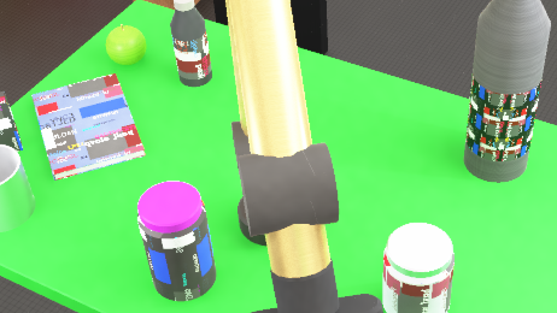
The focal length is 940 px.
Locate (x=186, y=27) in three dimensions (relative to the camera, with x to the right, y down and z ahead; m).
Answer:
(-0.136, -0.192, 1.408)

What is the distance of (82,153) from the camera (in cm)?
136.4

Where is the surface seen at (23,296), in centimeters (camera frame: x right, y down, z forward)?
(-60.0, 33.1, 221.3)

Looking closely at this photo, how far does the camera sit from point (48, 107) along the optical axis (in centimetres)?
144.6

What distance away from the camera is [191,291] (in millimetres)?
1149

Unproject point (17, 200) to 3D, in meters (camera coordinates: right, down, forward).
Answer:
(-0.347, 0.059, 1.258)

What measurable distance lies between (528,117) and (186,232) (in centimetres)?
47.1

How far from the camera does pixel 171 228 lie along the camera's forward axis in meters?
1.07

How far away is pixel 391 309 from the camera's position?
1.11m

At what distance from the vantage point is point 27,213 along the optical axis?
50.53 inches

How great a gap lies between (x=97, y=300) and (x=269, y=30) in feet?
1.72

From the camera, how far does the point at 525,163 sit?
1.28m

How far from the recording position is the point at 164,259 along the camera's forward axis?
3.631 feet

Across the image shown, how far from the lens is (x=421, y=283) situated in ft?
3.45
